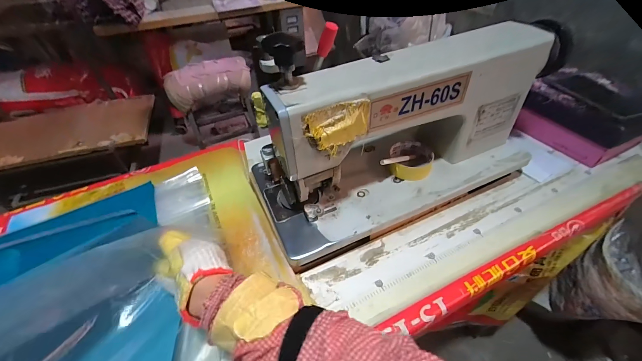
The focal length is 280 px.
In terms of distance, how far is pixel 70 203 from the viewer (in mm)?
539

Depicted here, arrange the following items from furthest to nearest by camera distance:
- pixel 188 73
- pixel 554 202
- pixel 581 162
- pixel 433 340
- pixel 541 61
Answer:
pixel 188 73 → pixel 433 340 → pixel 581 162 → pixel 554 202 → pixel 541 61

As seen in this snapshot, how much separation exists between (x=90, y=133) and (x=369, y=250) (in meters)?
1.663

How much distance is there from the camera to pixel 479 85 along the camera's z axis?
0.424 metres

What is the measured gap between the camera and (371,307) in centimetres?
40.1

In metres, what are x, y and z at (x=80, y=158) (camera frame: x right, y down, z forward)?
(-1.212, -0.112, 1.408)

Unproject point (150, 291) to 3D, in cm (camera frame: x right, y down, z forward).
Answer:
(-23.0, 15.0, 37.9)

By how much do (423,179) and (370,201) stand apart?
0.113m

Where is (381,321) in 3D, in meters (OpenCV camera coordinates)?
(0.083, 0.195, 0.386)

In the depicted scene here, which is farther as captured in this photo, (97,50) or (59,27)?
(97,50)

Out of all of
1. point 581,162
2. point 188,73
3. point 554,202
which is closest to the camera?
point 554,202

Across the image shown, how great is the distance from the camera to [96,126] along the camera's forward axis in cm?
150.3

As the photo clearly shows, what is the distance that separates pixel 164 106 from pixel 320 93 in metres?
2.149

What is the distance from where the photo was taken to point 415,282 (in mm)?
420

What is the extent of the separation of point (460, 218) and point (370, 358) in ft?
1.194

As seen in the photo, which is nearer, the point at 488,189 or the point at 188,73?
the point at 488,189

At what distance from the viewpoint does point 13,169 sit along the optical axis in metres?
1.303

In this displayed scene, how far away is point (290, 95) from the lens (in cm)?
34.1

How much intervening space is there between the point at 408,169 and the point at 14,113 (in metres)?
2.267

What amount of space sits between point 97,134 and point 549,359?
2185mm

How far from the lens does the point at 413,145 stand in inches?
21.92

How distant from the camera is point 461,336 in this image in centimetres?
105.5

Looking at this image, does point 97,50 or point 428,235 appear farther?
point 97,50
